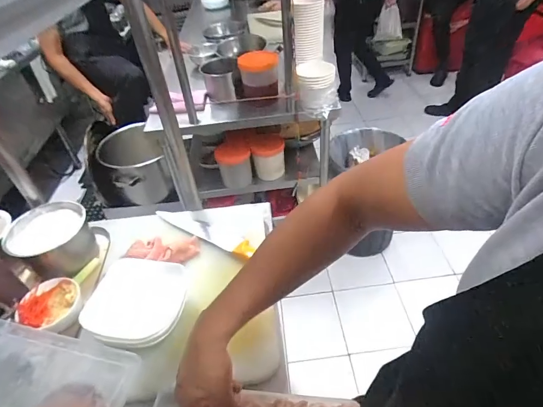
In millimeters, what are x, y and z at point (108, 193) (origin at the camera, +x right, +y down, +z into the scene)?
(-655, -40, 1371)

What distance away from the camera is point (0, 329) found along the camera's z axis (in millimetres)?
544

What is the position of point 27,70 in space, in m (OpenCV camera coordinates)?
(-1.301, -0.711, 1.804)

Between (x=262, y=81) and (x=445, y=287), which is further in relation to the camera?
(x=445, y=287)

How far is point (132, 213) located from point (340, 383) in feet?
3.75

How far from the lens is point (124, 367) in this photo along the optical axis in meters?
0.50

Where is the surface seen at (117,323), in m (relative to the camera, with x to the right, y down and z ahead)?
(-0.247, 0.191, 0.552)

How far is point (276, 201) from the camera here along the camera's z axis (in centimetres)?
153.9

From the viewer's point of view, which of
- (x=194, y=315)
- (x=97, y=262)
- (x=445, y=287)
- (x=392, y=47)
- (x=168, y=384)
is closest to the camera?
(x=168, y=384)

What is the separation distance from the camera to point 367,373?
1.40 m

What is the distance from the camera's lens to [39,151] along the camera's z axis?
2188mm

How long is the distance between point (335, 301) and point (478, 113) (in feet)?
4.54

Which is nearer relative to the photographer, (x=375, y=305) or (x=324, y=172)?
(x=324, y=172)

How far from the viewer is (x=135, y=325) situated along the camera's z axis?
0.56 meters

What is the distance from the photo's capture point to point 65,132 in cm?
215.9

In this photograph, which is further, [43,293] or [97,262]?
[97,262]

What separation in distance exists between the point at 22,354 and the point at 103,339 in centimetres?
11.4

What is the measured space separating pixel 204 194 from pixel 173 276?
2.695ft

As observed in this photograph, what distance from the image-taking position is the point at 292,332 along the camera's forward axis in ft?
4.78

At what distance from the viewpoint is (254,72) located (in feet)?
3.72

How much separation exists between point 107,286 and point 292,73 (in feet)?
2.69

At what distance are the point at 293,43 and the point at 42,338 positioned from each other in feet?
2.98

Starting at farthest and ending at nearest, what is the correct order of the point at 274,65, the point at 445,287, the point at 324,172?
the point at 445,287, the point at 324,172, the point at 274,65
